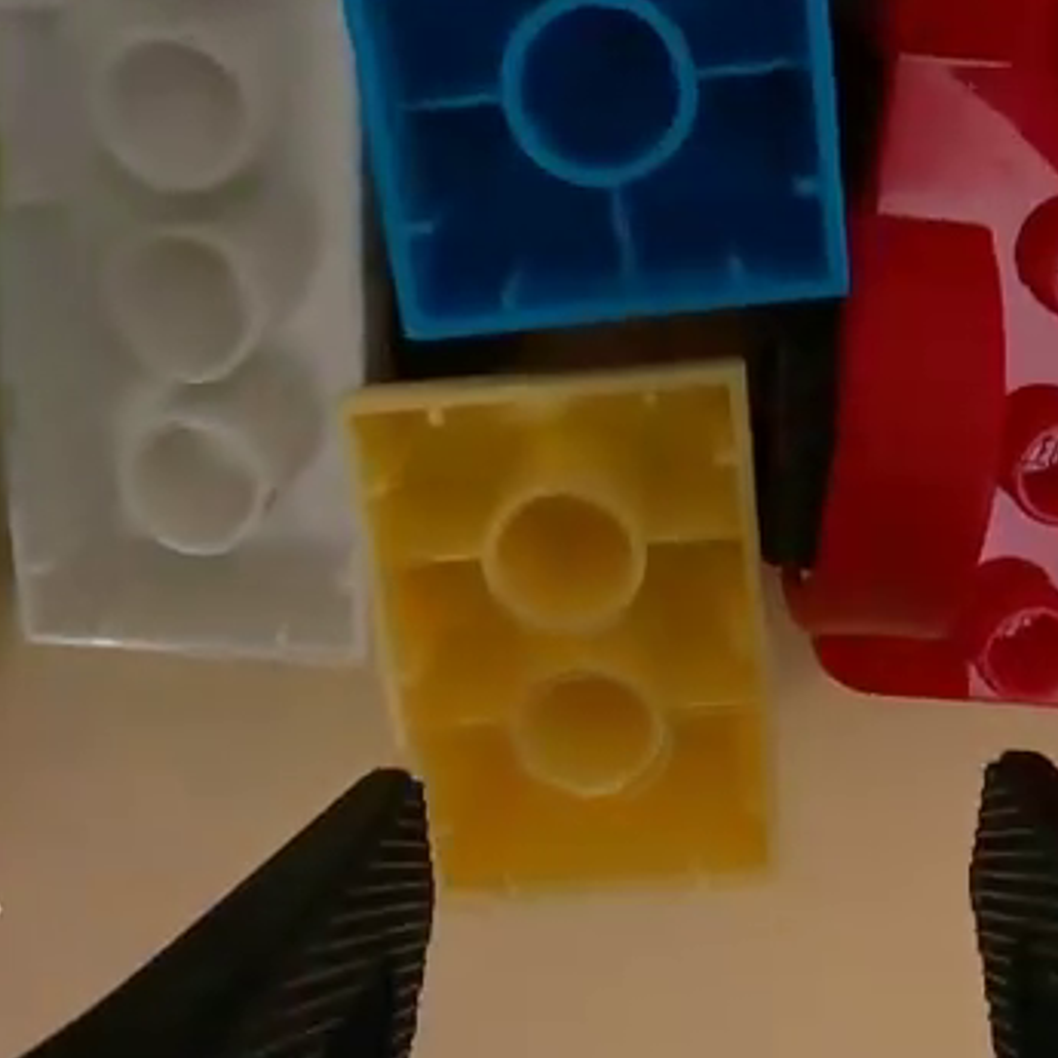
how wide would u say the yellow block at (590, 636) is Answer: Approximately 32 millimetres
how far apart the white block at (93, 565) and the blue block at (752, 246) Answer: Approximately 69 millimetres
